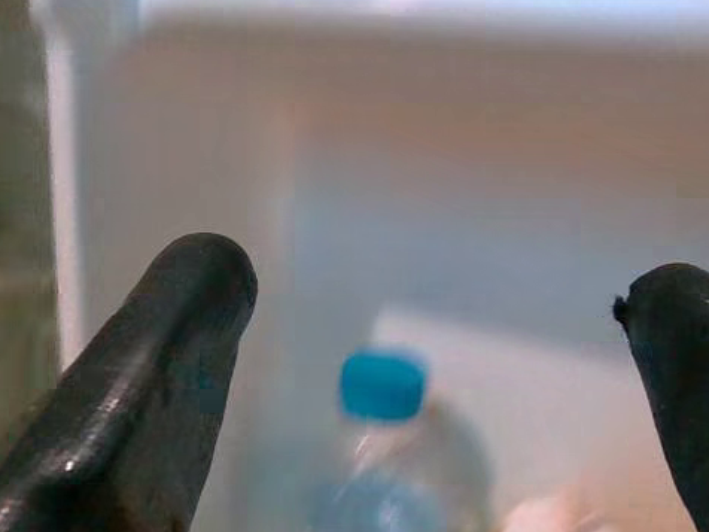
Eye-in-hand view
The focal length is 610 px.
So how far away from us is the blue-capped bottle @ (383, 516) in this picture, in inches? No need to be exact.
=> Its depth is about 7 in.
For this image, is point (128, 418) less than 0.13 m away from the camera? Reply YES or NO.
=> YES
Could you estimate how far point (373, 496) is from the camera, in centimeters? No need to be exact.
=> Point (373, 496) sits about 19 cm away.
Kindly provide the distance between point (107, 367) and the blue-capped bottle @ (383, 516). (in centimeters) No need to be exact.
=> Approximately 14 cm.
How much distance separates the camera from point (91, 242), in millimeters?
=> Depth: 178 mm.
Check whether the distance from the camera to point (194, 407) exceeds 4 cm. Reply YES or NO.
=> YES
